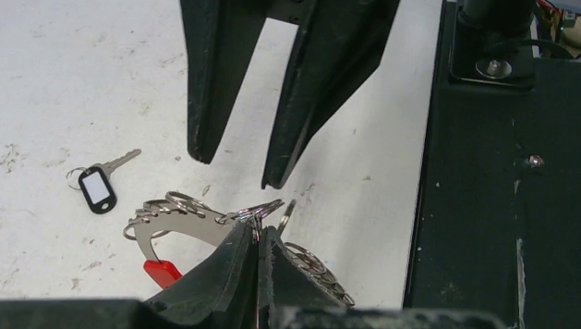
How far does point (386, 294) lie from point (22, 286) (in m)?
0.250

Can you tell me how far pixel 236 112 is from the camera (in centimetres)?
36.7

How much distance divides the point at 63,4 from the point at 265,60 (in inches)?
12.41

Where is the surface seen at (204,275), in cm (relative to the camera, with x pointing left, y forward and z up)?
(2.0, 9.0, -2.6)

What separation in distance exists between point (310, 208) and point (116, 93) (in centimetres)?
23.7

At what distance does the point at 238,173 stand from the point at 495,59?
257mm

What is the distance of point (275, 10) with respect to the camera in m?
0.180

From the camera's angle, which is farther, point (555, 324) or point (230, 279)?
point (555, 324)

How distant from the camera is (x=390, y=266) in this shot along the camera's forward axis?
264 millimetres

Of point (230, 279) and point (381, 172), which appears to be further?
point (381, 172)

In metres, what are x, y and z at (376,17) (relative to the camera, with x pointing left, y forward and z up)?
(-0.032, 0.156, 0.056)

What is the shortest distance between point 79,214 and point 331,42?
0.259 metres

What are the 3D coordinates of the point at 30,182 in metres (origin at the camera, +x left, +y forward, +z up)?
(0.223, 0.328, -0.015)

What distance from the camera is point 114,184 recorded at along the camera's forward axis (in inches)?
12.63

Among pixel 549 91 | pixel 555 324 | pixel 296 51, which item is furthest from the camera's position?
pixel 549 91

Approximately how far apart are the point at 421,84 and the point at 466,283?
19.3 centimetres

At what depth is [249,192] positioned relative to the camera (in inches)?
12.13

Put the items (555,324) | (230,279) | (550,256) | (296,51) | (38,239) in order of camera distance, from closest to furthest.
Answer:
(230,279), (296,51), (555,324), (550,256), (38,239)

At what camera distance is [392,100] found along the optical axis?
0.365 metres

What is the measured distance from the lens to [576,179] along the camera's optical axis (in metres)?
0.296

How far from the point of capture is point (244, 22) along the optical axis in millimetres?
159

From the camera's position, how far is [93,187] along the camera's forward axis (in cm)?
31.5

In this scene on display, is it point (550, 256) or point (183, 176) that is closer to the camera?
point (550, 256)
